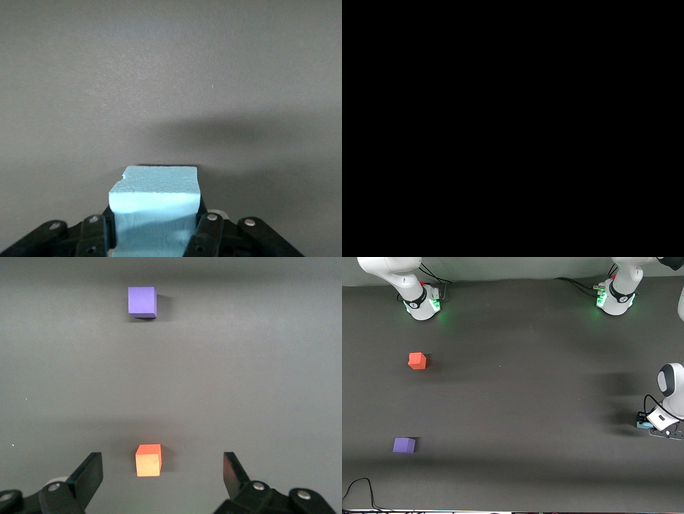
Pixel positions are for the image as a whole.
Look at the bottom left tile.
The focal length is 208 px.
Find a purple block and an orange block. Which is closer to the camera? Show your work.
Purple block: pixel (142, 301), depth ≈ 48.5 cm
Orange block: pixel (149, 460), depth ≈ 54.1 cm
Comparison: 48.5 < 54.1
Closer to the camera: purple block
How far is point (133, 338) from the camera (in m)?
0.555
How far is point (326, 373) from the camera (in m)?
0.550
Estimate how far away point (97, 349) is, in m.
0.562
